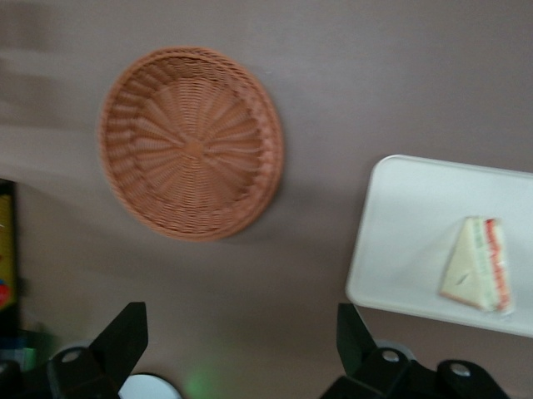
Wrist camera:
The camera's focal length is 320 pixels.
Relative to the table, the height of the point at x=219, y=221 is 1.4 inches.
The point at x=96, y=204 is 0.0 inches above the table.
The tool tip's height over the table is 15.2 inches.
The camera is 20.8 inches above the table.
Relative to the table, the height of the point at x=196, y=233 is 2.0 inches.
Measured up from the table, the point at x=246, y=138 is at 0.6 inches.
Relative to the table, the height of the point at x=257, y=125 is 0.7 inches.
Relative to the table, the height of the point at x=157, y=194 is 0.6 inches.
